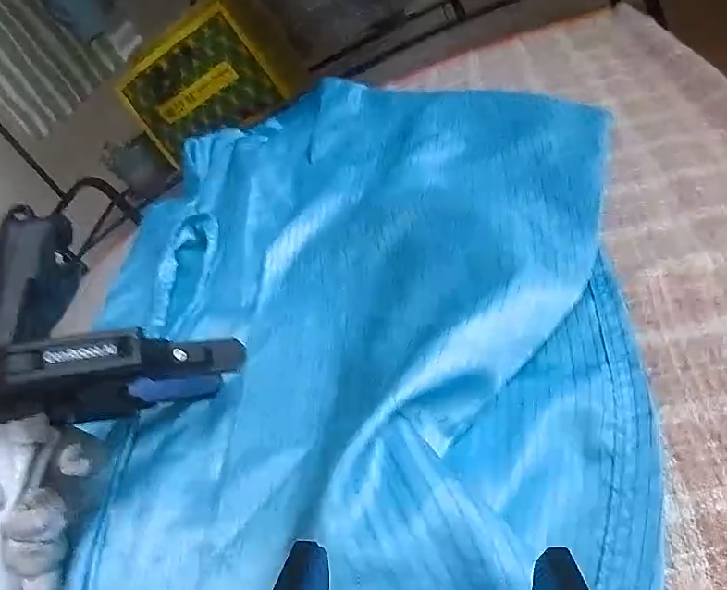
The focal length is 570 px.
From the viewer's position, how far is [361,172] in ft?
1.524

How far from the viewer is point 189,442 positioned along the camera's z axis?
0.333m

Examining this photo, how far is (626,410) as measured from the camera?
201 mm

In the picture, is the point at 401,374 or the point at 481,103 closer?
the point at 401,374

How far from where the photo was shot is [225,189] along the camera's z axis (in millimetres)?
603

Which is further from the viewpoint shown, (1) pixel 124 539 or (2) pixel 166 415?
(2) pixel 166 415

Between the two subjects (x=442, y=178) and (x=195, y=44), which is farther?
(x=195, y=44)

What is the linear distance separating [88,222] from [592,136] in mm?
1560

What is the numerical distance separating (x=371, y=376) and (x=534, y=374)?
3.13 inches

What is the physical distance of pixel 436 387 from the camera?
0.227 metres

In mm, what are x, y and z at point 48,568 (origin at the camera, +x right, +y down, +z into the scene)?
(-174, 135, 246)

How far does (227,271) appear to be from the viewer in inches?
18.04

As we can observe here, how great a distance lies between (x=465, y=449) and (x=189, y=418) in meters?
0.208

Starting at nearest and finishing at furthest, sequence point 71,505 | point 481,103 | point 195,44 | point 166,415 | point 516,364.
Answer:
point 516,364 < point 71,505 < point 166,415 < point 481,103 < point 195,44

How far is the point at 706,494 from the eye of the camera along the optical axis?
17.0 centimetres

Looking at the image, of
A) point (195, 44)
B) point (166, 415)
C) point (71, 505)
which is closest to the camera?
point (71, 505)

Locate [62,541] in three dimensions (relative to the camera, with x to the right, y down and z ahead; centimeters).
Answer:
(-17.0, 12.5, 26.1)

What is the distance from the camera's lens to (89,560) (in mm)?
301

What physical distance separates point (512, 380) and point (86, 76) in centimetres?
131.6

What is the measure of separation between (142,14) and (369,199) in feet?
3.692

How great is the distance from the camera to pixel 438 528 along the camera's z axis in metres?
0.184

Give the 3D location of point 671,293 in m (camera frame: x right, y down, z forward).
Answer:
(0.144, -0.006, 0.242)

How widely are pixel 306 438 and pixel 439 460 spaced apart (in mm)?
98
